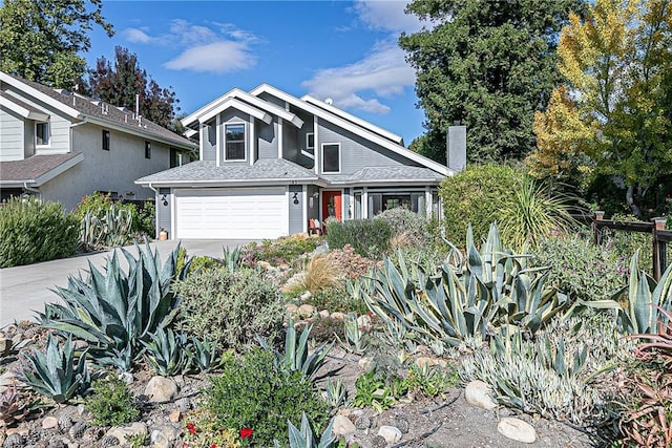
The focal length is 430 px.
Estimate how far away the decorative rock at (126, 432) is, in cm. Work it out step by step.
Endpoints: (106, 435), (146, 425)
Physical size ~ 28.4 cm
Size in pixels = sqrt((146 - 106)**2 + (435 - 425)**2) = 41 px
Distance = focal length * physical size / size in pixels = 430 * 28.4 / 41 = 297.9 cm
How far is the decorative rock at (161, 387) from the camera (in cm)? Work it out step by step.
Endpoints: (144, 390), (178, 390)
Physical size ~ 27.4 cm
Size in pixels = 178 - 144 = 34 px
Distance = focal length * physical size / size in pixels = 430 * 27.4 / 34 = 346.5 cm
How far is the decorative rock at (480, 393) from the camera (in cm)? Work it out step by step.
Endpoints: (464, 394), (492, 394)
Physical size ~ 21.2 cm
Size in pixels = 492 - 464 = 28 px
Distance = focal length * physical size / size in pixels = 430 * 21.2 / 28 = 325.6 cm
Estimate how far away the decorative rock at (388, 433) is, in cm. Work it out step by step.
Endpoints: (377, 434), (402, 434)
Physical size ~ 15.9 cm
Size in pixels = 402 - 377 = 25 px
Distance = focal length * physical size / size in pixels = 430 * 15.9 / 25 = 273.5 cm
